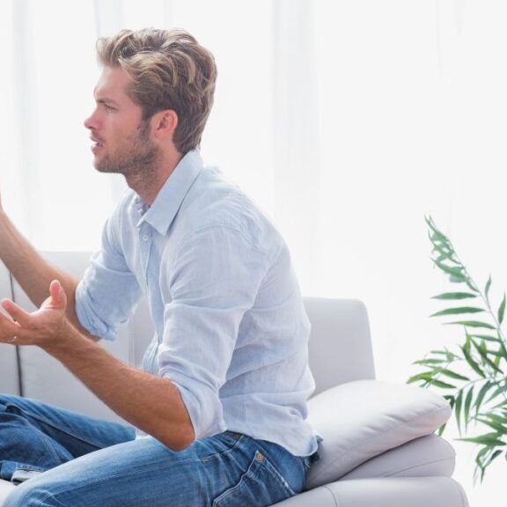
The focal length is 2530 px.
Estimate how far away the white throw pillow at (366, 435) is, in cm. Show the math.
Edge pixels: (307, 479), (451, 409)
Physical size ≈ 26.2 cm
Size in the image = √((451 − 307)² + (479 − 409)²) = 160 px
Distance from the camera = focal length × physical size / size in the image = 2530 × 26.2 / 160 = 414.3 cm
